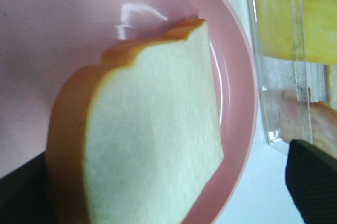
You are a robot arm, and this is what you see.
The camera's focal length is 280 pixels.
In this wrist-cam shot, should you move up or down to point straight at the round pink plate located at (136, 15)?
Shift up, then it points at the round pink plate located at (136, 15).
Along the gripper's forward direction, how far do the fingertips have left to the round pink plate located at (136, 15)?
Still 0.084 metres.
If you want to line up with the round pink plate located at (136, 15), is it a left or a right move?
I'd say left.
